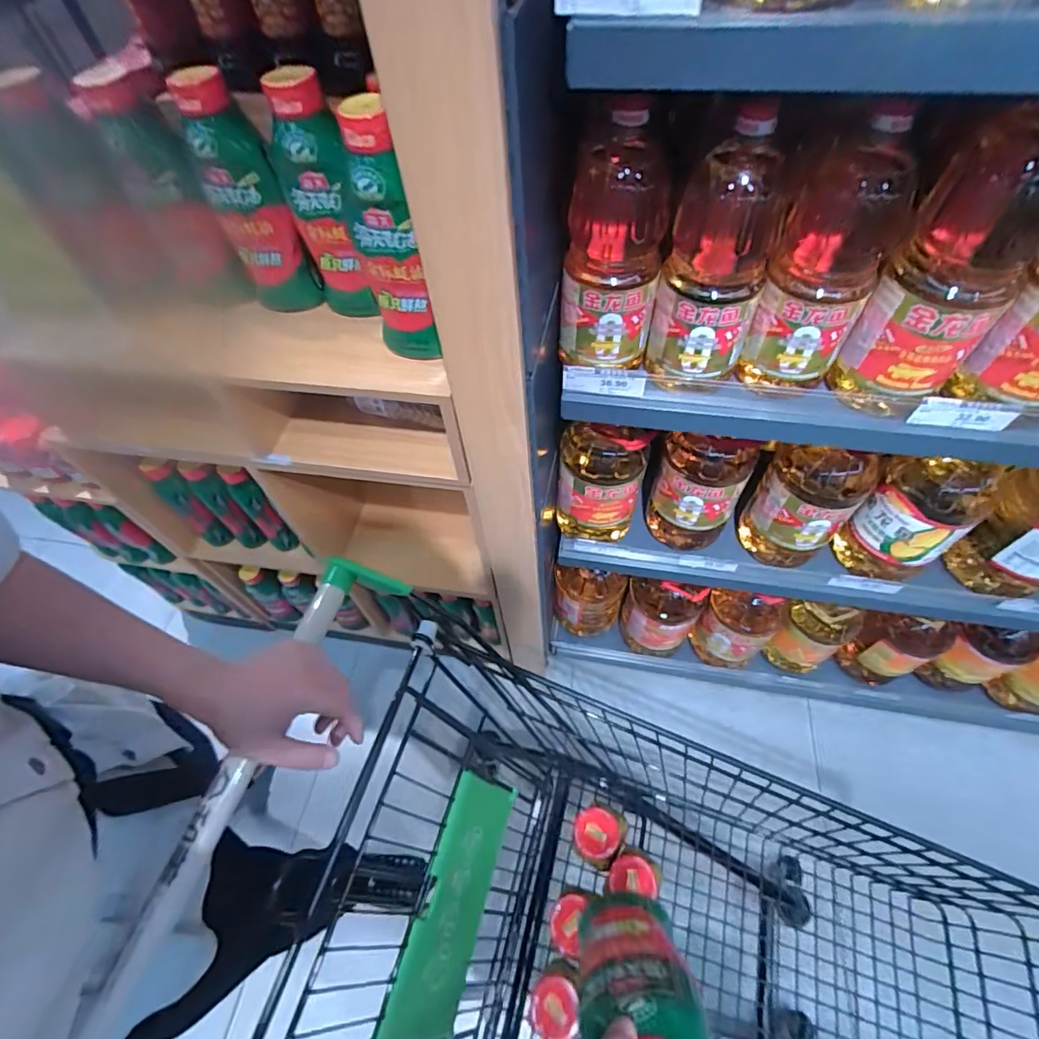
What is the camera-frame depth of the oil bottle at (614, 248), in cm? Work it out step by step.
Opposite edges: (630, 95), (604, 368)
Real size across the line of sight ≈ 30.5 cm
Size in pixels = sqrt((630 - 604)^2 + (368 - 95)^2) = 274 px
Focal length ≈ 510 px
Depth = focal length * real size / size in pixels = 510 * 30.5 / 274 = 56.8 cm
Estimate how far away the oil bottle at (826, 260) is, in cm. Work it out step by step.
Opposite edges: (887, 98), (790, 388)
Real size across the line of sight ≈ 33.2 cm
Size in pixels = sqrt((887 - 790)^2 + (388 - 98)^2) = 306 px
Depth = focal length * real size / size in pixels = 510 * 33.2 / 306 = 55.3 cm
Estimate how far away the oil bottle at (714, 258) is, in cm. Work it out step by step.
Opposite edges: (762, 97), (692, 384)
Real size across the line of sight ≈ 32.1 cm
Size in pixels = sqrt((762 - 692)^2 + (384 - 97)^2) = 295 px
Depth = focal length * real size / size in pixels = 510 * 32.1 / 295 = 55.5 cm
